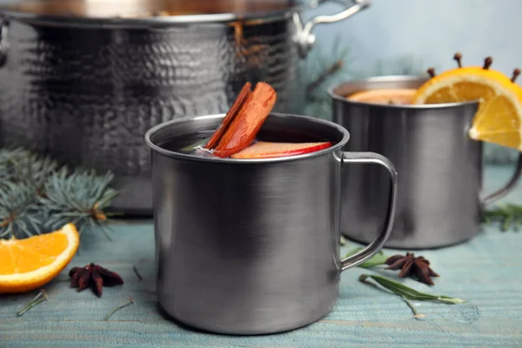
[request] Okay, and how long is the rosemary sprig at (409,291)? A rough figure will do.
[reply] 0.05 m
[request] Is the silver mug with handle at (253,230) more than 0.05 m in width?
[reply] Yes
